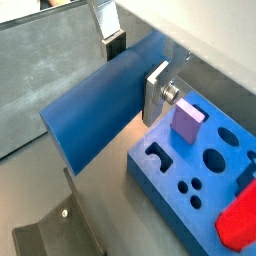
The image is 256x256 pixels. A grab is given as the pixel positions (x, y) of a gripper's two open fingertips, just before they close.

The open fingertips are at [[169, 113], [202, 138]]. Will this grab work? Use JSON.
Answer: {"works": true}

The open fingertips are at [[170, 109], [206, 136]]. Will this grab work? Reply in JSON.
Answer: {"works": true}

